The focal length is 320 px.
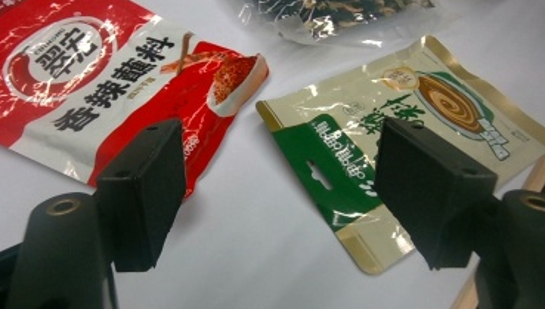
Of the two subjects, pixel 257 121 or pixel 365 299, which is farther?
pixel 257 121

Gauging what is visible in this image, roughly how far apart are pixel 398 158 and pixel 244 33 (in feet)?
0.726

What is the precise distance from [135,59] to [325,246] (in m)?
0.194

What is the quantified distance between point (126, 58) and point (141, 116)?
7.0cm

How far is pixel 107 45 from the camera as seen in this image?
0.244 meters

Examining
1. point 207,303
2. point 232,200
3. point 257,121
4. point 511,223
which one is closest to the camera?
point 511,223

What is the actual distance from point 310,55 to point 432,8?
0.138 metres

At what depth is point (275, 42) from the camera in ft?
0.912

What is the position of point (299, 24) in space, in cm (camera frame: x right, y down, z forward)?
(2.2, -10.8, 26.5)

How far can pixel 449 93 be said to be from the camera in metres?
0.250

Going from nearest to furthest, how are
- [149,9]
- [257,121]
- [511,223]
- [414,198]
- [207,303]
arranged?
1. [511,223]
2. [414,198]
3. [207,303]
4. [257,121]
5. [149,9]

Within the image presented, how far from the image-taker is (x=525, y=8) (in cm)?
34.8

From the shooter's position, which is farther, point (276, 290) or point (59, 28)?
point (59, 28)

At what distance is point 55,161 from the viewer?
190 millimetres

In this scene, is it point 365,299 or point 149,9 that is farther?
point 149,9

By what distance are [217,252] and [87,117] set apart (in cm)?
12.3

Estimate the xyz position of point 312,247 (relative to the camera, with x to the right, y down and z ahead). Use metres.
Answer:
(0.022, 0.053, 0.181)

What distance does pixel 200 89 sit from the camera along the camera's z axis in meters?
0.213

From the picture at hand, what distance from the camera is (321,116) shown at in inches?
8.97

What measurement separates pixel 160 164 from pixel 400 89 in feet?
0.686

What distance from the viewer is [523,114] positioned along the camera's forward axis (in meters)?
0.250

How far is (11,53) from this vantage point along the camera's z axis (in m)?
0.223

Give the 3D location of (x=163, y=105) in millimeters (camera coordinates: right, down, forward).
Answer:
(-72, -32, 207)
